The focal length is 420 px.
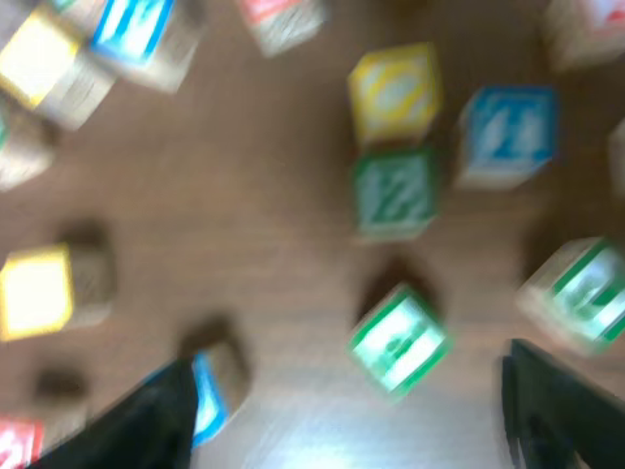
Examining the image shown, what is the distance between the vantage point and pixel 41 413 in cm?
19.7

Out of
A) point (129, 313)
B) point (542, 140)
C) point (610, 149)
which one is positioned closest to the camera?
point (542, 140)

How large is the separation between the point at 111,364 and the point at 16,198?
100 mm

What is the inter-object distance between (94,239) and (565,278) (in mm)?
217

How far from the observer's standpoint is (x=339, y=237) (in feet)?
0.657

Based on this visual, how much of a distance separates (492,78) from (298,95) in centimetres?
9.4

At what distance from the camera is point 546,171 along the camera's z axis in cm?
18.8

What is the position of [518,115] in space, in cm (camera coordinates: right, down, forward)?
(8.2, -4.7, 16.2)

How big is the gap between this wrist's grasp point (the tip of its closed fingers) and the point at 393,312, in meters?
0.075

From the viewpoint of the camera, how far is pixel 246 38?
8.46 inches

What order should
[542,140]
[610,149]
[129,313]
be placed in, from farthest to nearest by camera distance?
[129,313], [610,149], [542,140]

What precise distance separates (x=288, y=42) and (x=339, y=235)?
9.8 cm

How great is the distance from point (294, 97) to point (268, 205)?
0.055 metres

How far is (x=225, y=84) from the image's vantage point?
215 mm

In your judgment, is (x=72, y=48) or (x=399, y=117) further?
(x=72, y=48)

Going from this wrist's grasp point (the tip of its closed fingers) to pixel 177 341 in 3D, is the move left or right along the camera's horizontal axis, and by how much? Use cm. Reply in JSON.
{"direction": "left", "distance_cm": 7.1}

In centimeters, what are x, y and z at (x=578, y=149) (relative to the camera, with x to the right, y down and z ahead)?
(12.3, -4.0, 18.7)

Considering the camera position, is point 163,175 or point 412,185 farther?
point 163,175

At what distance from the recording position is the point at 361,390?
193mm

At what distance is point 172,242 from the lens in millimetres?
213

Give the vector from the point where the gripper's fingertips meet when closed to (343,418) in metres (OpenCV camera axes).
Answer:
(0.008, 0.050, 0.099)

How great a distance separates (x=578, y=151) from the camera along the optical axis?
186 mm

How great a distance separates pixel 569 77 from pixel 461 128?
5.8 cm

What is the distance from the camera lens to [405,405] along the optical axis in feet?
0.623

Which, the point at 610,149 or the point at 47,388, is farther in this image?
the point at 47,388

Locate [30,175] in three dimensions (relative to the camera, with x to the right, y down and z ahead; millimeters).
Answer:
(-144, -30, 224)

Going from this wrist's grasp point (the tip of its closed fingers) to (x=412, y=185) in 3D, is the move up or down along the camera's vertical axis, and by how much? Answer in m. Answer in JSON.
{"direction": "up", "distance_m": 0.054}
